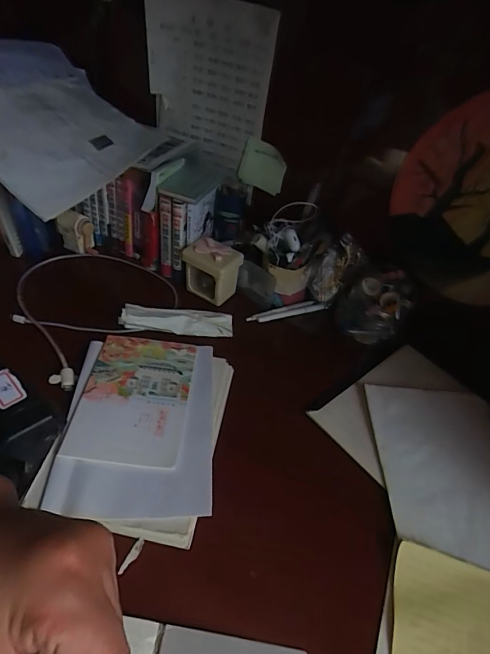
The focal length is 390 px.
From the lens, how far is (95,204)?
2.469 ft

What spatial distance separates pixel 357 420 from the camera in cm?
56.8

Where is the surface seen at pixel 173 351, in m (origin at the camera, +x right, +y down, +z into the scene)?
(-0.111, 0.037, 0.603)

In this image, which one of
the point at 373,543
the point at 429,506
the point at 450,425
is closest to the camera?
the point at 373,543

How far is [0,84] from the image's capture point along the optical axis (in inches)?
22.78

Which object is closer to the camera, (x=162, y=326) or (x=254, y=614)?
(x=254, y=614)

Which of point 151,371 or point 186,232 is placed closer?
point 151,371

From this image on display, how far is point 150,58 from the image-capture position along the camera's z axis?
0.64 m

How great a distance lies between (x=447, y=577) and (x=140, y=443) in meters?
0.38

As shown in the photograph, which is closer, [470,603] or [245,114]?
[470,603]

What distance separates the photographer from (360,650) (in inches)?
14.86

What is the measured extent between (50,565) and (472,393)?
2.103ft

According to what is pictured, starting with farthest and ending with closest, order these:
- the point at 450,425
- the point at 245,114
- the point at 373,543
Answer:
the point at 245,114, the point at 450,425, the point at 373,543

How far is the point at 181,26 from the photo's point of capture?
0.61 metres

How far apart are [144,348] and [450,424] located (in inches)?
18.49

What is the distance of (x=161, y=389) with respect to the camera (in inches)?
21.69

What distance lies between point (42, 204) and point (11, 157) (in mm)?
73

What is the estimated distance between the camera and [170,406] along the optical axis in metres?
0.53

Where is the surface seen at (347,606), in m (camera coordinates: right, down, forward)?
(0.106, 0.287, 0.400)

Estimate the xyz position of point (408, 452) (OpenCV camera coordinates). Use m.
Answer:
(0.222, 0.171, 0.531)

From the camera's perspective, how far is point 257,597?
403 mm

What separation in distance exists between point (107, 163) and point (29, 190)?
0.14 meters

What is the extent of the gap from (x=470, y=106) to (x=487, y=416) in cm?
44.2
